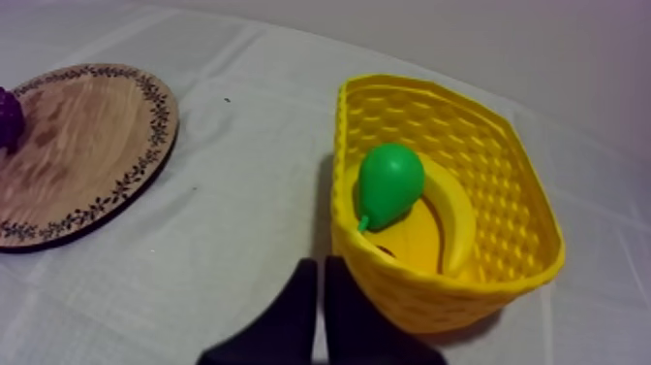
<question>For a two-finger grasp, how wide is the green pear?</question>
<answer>6.1 cm.</answer>
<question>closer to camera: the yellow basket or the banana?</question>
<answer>The yellow basket.</answer>
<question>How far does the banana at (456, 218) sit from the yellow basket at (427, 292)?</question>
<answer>15.4 cm.</answer>
